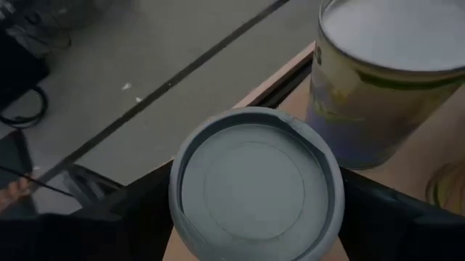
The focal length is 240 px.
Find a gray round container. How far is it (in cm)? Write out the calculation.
Pixel: (257, 188)
Opposite edges: (170, 184), (342, 183)
Apparent span = sqrt((342 - 170)**2 + (184 - 183)**2) = 172 px
True span ~ 6.2 cm
Depth = focal length * true span / apparent span = 240 * 6.2 / 172 = 8.7 cm
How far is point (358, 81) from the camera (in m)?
0.096
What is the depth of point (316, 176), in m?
0.088
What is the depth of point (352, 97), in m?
0.105
